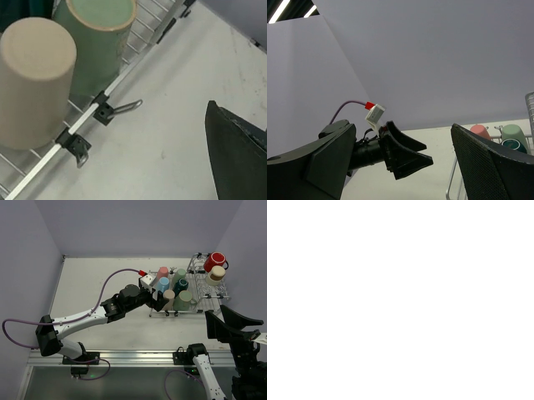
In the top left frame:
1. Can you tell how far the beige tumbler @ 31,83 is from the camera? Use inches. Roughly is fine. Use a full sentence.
In this image, the depth of the beige tumbler @ 31,83 is roughly 11 inches.
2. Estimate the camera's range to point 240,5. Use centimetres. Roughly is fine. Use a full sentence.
In this image, the depth of point 240,5 is roughly 64 centimetres.
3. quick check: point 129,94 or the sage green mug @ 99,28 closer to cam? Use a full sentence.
In the depth comparison of point 129,94 and the sage green mug @ 99,28, the closer one is the sage green mug @ 99,28.
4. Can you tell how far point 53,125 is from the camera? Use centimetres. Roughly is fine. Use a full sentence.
The camera sees point 53,125 at a depth of 34 centimetres.
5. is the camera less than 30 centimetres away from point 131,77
no
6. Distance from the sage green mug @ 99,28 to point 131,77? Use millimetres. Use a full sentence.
From point 131,77 to the sage green mug @ 99,28 it is 183 millimetres.
